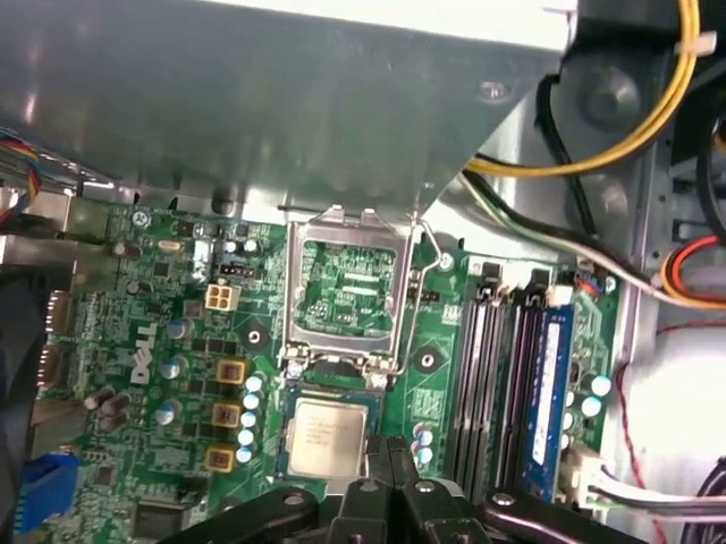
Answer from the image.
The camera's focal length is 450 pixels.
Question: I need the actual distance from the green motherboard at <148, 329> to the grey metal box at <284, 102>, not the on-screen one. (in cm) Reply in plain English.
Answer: distance from the green motherboard at <148, 329> to the grey metal box at <284, 102> is roughly 14.6 cm

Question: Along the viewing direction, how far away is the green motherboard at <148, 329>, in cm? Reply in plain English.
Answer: Looking through the camera, the green motherboard at <148, 329> is about 19.3 cm away.

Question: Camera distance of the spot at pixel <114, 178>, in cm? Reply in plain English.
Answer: The spot at pixel <114, 178> lies at roughly 18.6 cm from the camera.

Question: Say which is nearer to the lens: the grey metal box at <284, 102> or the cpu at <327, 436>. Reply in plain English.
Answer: Of the two, the grey metal box at <284, 102> and the cpu at <327, 436>, the one nearest the camera is the grey metal box.

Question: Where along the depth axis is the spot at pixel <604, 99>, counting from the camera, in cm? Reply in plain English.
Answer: Measured from the camera, the spot at pixel <604, 99> is 21.1 cm away.

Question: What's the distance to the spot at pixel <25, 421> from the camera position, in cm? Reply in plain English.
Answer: The spot at pixel <25, 421> appears at a camera distance of 14.1 cm.

